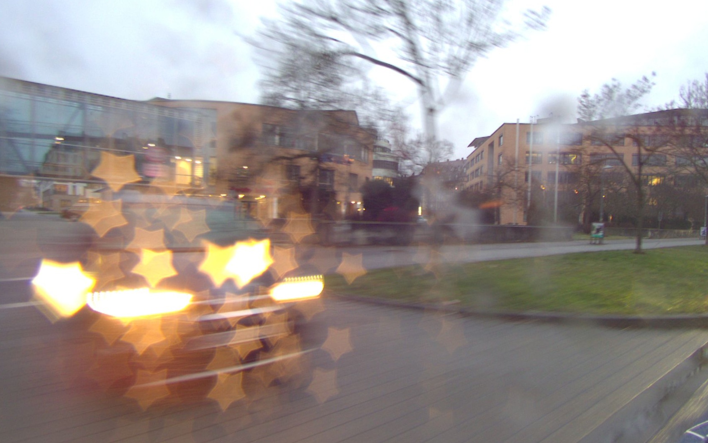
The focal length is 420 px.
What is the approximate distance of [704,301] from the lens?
717 centimetres

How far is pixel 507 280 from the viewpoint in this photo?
8.38 metres

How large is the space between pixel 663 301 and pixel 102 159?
52.3 ft

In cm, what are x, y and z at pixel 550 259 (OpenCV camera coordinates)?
(613, 115, 1276)

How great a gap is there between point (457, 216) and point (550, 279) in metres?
21.2

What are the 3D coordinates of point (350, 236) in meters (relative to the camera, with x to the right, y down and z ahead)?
(-0.10, 0.54, 15.22)

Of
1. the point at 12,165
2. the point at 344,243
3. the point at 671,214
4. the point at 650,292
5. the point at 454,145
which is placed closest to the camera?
the point at 650,292

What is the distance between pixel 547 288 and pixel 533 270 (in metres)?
2.84

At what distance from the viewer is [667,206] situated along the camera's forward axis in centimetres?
5391

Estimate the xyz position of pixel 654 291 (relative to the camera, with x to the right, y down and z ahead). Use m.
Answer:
(5.95, 1.33, 8.01)

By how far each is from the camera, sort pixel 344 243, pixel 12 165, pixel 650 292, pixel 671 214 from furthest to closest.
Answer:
pixel 671 214
pixel 12 165
pixel 344 243
pixel 650 292

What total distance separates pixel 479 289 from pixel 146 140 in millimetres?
12913

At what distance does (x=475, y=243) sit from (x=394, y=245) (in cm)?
557

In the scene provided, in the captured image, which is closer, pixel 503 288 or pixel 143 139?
pixel 503 288

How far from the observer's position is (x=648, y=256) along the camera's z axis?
1502cm

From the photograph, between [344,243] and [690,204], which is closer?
[344,243]

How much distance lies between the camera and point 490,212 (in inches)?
1309

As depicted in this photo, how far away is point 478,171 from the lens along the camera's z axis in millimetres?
32144

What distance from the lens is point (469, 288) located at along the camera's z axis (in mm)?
7148

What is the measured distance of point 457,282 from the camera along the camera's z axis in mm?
7651

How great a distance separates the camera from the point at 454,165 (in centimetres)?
2589

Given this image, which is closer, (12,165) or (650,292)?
(650,292)

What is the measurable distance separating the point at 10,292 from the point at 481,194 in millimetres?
27365
